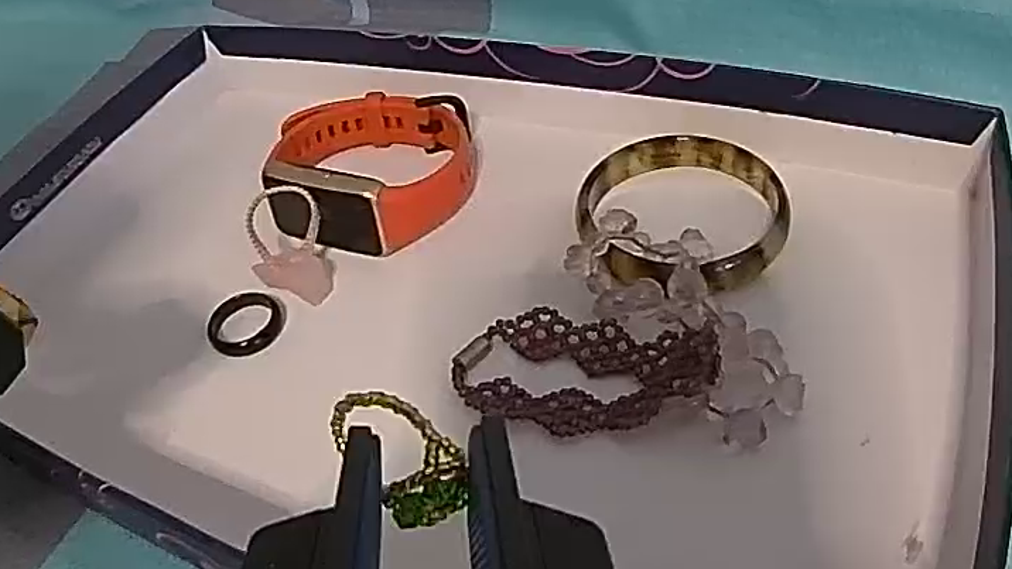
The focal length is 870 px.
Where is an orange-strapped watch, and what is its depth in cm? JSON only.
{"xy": [361, 213], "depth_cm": 24.8}
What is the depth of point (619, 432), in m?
0.195
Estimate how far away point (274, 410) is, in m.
0.222
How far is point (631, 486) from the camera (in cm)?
18.4
